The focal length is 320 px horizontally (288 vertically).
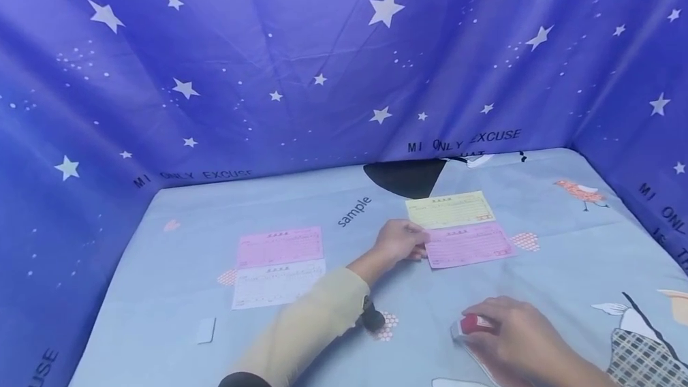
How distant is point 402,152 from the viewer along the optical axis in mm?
734

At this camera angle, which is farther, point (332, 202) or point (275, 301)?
point (332, 202)

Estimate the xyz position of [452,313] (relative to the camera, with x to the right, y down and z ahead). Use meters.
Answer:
(0.178, 0.217, 0.509)

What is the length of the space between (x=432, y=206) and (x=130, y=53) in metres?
0.597

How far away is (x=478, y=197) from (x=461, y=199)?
34 mm

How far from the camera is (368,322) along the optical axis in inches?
19.09

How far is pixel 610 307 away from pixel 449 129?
45.0cm

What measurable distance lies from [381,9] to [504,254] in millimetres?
487

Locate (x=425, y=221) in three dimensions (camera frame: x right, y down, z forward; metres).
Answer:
(0.165, 0.064, 0.629)

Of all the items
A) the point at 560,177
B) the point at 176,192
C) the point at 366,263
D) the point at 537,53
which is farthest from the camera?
the point at 176,192

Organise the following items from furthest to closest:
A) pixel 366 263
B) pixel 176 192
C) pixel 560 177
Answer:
1. pixel 176 192
2. pixel 560 177
3. pixel 366 263

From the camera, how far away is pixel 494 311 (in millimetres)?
401

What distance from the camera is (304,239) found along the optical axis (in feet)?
2.108

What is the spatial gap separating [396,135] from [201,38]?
1.342 feet

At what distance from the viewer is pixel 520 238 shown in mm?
581

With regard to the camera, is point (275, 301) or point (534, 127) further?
point (534, 127)

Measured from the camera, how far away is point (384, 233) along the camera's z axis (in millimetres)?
530

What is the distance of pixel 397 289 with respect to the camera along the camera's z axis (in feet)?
1.814

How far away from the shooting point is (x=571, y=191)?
2.065 ft

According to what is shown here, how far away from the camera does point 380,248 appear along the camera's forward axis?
50.3cm

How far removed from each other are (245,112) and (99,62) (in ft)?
0.733

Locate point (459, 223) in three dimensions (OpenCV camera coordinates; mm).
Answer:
(229, 66, 618)

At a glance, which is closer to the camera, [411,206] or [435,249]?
[435,249]
